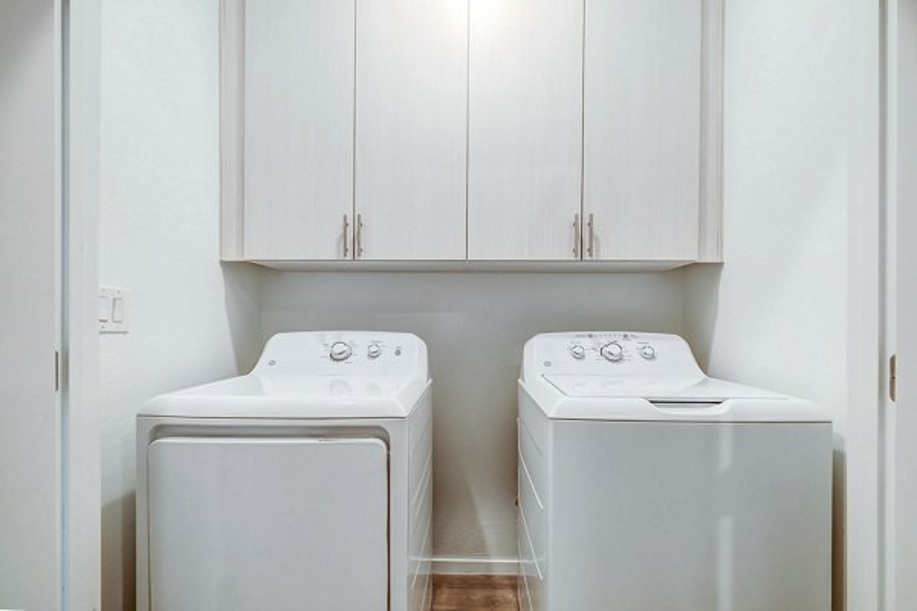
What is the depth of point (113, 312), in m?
1.198
